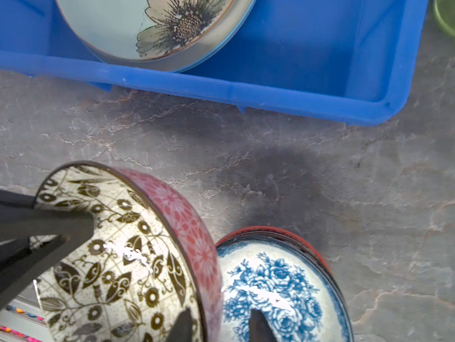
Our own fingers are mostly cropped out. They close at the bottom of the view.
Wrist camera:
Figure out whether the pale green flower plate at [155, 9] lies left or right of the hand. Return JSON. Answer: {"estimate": "left"}
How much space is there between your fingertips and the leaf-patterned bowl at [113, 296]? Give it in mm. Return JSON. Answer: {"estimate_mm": 102}
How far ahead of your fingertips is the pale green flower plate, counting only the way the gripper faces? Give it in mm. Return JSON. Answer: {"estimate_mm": 222}
